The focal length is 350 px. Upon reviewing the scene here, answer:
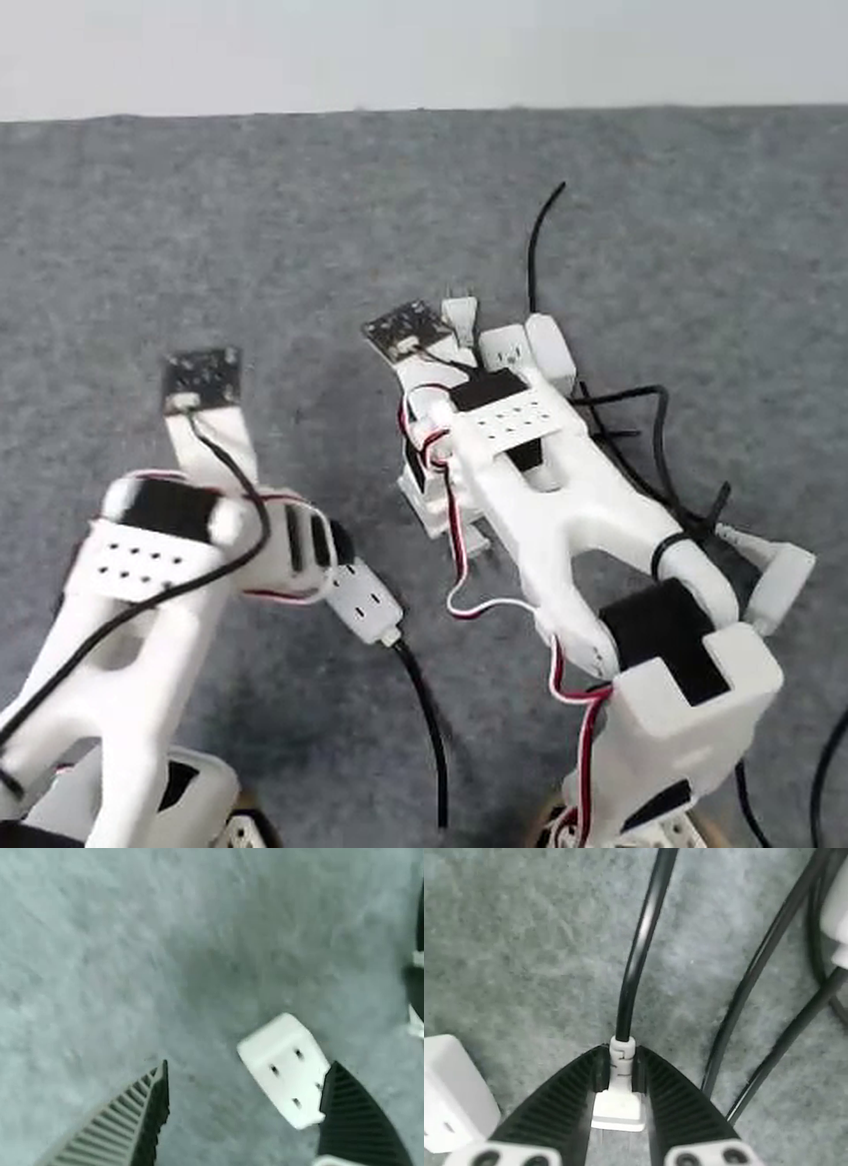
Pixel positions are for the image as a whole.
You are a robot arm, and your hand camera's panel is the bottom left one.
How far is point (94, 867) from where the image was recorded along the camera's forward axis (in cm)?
14.1

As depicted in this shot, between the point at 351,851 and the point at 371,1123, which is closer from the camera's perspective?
the point at 371,1123

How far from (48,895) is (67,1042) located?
0.223 feet

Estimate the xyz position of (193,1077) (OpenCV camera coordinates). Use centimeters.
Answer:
(-1.0, 3.6, 17.9)

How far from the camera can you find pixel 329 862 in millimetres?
146

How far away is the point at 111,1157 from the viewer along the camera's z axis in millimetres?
81

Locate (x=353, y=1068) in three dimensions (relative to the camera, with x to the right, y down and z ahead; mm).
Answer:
(73, 32, 184)

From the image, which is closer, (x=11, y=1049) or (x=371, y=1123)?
(x=371, y=1123)

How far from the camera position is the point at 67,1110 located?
184 millimetres

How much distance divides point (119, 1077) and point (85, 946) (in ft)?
0.22

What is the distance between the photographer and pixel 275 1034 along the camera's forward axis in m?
0.17

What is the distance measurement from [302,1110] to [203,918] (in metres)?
0.10

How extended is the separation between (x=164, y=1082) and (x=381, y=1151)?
65 mm

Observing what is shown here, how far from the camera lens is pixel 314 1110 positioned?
0.18m

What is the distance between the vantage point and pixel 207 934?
0.503ft

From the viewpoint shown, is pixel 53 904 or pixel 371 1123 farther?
pixel 53 904

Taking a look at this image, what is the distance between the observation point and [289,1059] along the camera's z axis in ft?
0.54
